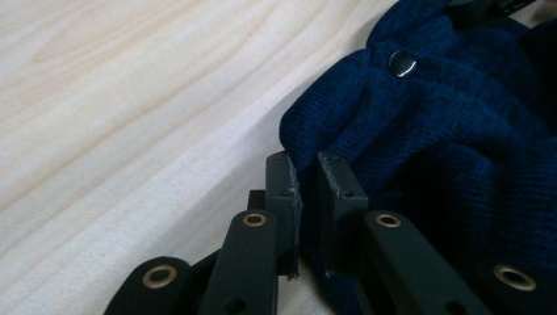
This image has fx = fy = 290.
Prompt: Could you tell me how far apart the knit at pixel (426, 143) and the metal snap at pixel (402, 63) really are?
Response: 1.5 inches

Prompt: Could you tell me how far apart the surface at (269, 20) and the surface at (248, 239) really are?
Response: 5.1 inches

Prompt: Could you tell me how far apart the surface at (116, 68) and the surface at (79, 143) really are?
Response: 1.5 inches

Prompt: Could you tell me how far apart the surface at (476, 146) and the surface at (105, 239) really are?
Response: 5.0 inches

Prompt: Estimate how far from the lens the knit at pixel (426, 143) is.
Response: 3.4 inches

Prompt: Find the depth of the surface at (476, 146).
Response: 3.4 inches

